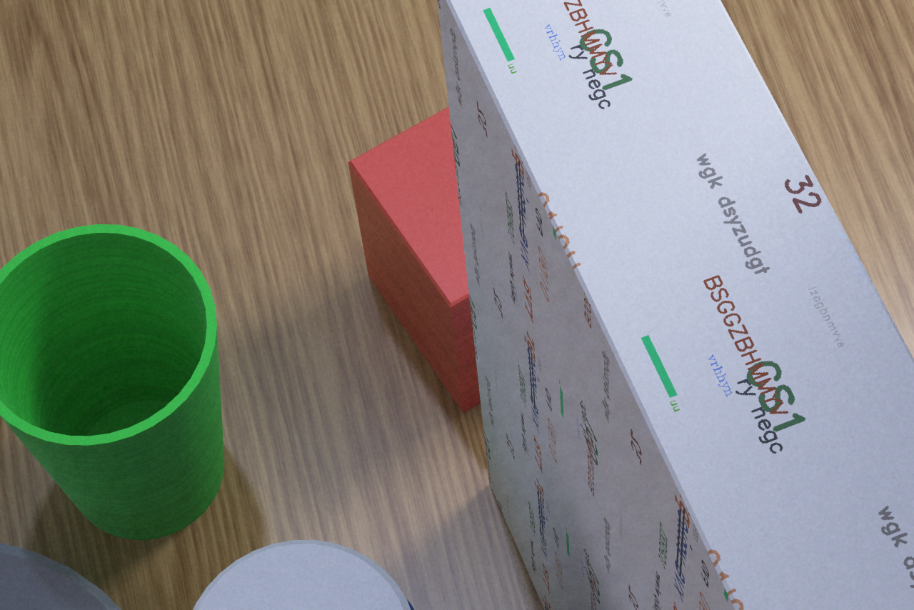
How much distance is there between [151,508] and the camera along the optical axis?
803 millimetres

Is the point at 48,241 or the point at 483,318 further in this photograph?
the point at 48,241

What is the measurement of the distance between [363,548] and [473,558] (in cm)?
3.6

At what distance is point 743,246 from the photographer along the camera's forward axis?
543 mm

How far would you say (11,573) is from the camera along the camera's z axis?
2.642 feet

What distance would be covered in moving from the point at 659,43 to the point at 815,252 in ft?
0.206

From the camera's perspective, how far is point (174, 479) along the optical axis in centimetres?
78.9

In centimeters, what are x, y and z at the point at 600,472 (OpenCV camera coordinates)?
(3.4, 4.0, 60.6)

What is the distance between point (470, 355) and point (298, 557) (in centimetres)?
15.7

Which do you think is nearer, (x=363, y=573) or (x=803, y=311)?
(x=803, y=311)

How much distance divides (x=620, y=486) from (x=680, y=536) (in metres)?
0.052

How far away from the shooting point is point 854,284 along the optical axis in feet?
1.762

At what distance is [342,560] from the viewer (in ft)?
2.202

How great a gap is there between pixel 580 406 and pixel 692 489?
3.34 inches

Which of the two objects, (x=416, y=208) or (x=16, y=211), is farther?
(x=16, y=211)

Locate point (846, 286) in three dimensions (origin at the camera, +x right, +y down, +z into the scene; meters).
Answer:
(0.082, -0.004, 0.537)

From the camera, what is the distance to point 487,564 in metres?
0.820

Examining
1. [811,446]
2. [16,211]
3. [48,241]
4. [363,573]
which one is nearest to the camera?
[811,446]

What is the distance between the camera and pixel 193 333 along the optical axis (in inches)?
31.32

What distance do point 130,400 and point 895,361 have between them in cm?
37.9

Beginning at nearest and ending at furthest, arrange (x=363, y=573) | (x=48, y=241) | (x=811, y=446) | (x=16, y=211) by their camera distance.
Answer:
(x=811, y=446), (x=363, y=573), (x=48, y=241), (x=16, y=211)

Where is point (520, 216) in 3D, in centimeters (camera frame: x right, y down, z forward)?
(1.5, -2.0, 58.6)

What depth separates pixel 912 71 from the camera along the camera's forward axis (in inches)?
35.40
